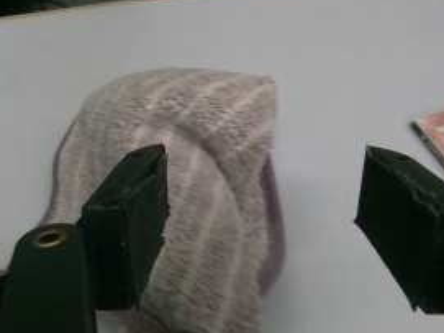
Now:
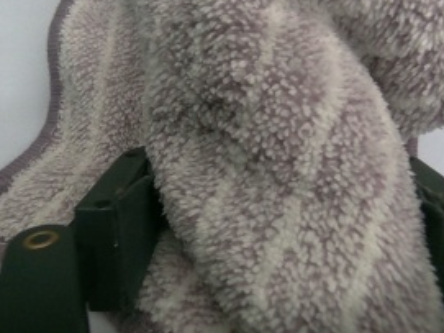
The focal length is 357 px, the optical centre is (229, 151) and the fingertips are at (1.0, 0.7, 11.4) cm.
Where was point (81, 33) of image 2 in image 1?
[69, 154]
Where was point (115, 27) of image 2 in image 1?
[86, 147]
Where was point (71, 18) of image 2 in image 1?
[65, 147]
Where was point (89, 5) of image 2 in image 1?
[74, 140]
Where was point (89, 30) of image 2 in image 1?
[74, 151]
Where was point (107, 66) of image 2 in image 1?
[81, 168]
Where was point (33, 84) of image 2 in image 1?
[44, 187]
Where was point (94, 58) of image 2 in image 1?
[75, 165]
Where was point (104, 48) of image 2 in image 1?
[80, 159]
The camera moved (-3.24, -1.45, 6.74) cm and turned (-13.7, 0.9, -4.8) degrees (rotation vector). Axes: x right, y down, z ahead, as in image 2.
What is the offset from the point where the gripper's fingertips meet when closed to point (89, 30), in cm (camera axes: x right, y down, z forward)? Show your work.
Match in image 1: (74, 151)
Lens distortion: too large to triangulate
Estimated depth ~ 10.8 cm
Right of the camera = (x - centre x) * depth / focal length = (89 - 229) * 10.8 / 357 = -4.2 cm
Down from the camera = (y - centre y) * depth / focal length = (30 - 151) * 10.8 / 357 = -3.7 cm
From the fingertips = (right, down, depth) - fingertips = (-4.2, -3.7, 10.8) - (1.0, 0.7, 11.4) = (-5.2, -4.4, -0.6) cm
Is that point where the fingertips would close? no
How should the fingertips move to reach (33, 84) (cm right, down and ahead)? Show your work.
Match in image 1: (44, 187)
Lens distortion: small
With the camera's turn undone = (44, 187) rotated by (13.7, -0.9, 4.8) degrees = (36, 85)
Shift in x = 36 - 33 = 3 px, too small to triangulate
Estimated depth ~ 12.3 cm
Right of the camera = (x - centre x) * depth / focal length = (33 - 229) * 12.3 / 357 = -6.8 cm
Down from the camera = (y - centre y) * depth / focal length = (84 - 151) * 12.3 / 357 = -2.3 cm
From the fingertips = (right, down, depth) - fingertips = (-6.8, -2.3, 12.3) - (1.0, 0.7, 11.4) = (-7.8, -3.0, 0.9) cm
Is that point where the fingertips would close? no
